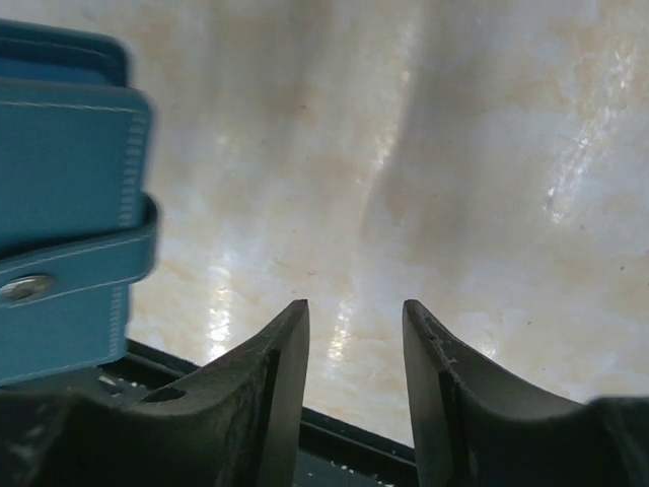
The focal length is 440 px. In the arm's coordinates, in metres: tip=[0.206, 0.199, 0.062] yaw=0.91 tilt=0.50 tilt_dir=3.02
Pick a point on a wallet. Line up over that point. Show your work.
Wallet: pixel (49, 213)
Where the gripper would land: (386, 249)
Gap right in the image ≈ -0.056 m
Gap up in the image ≈ 0.046 m
Image right, in the arm's axes = (cos(yaw), sin(yaw)) = (cos(0.91), sin(0.91)) = (0.614, 0.790)
Image up, in the arm's axes = (-sin(yaw), cos(yaw)) = (-0.790, 0.614)
Move = gap right × image right + gap up × image up = -0.056 × (0.614, 0.790) + 0.046 × (-0.790, 0.614) = (-0.071, -0.016) m
New position = tip + move = (0.206, 0.199) + (-0.071, -0.016) = (0.135, 0.183) m
Distance to move = √((-0.071)² + (-0.016)²) = 0.073 m
Lined up already (within 0.02 m)? 0.073 ≥ 0.02, so no
